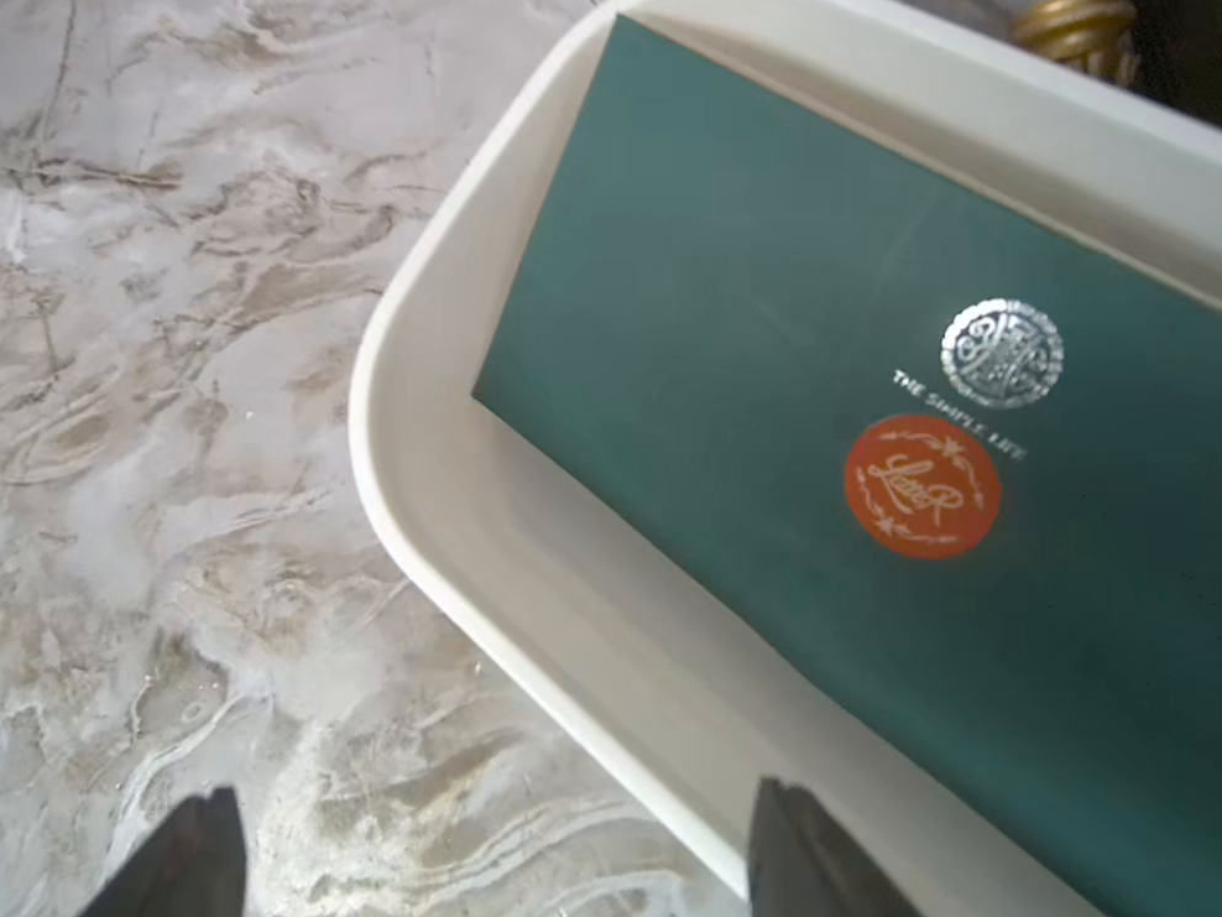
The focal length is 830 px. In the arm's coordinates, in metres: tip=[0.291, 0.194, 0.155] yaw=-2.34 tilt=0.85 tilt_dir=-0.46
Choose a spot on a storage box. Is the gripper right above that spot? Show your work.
Storage box: at (411, 404)
Going straight down, the gripper lands at: (626, 767)
Gap right in the picture ≈ -0.057 m
Gap up in the picture ≈ 0.077 m
Picture right, in the arm's axes = (cos(yaw), sin(yaw)) = (cos(-2.34), sin(-2.34)) = (-0.696, -0.718)
Picture up, in the arm's axes = (-sin(yaw), cos(yaw)) = (0.718, -0.696)
Move = gap right × picture right + gap up × picture up = -0.057 × (-0.696, -0.718) + 0.077 × (0.718, -0.696) = (0.095, -0.013) m
Goal = tip + move = (0.291, 0.194) + (0.095, -0.013) = (0.386, 0.181) m
Distance to move = √(0.095² + (-0.013)²) = 0.096 m
Lined up (within 0.02 m)? 0.096 ≥ 0.02, so no
